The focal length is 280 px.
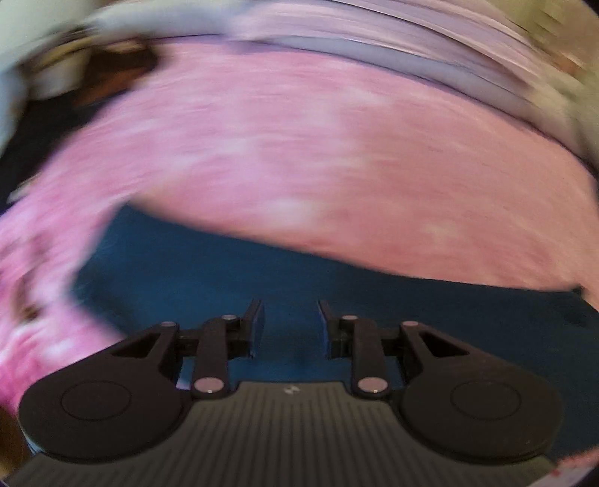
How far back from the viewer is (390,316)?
231 millimetres

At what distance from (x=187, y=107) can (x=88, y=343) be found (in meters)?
0.361

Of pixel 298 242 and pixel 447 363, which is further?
pixel 298 242

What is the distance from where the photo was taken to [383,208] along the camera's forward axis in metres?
0.305

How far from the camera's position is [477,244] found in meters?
0.293

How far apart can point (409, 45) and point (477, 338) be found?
22.08 inches

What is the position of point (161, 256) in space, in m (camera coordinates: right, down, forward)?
(-0.125, 0.013, 0.247)

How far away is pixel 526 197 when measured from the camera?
0.352 metres

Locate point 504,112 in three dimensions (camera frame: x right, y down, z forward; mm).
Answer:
(520, -317, 484)

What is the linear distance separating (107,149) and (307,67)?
392 millimetres

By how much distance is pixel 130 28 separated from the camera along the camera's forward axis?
53.5cm

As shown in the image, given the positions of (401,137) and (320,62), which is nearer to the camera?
(401,137)

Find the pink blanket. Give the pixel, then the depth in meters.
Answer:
[337,157], 0.342 meters

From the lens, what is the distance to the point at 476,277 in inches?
10.52

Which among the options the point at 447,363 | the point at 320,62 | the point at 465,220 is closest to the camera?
the point at 447,363

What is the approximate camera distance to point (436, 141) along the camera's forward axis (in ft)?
1.268

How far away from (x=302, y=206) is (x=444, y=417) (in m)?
0.265

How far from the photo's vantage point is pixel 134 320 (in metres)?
0.212
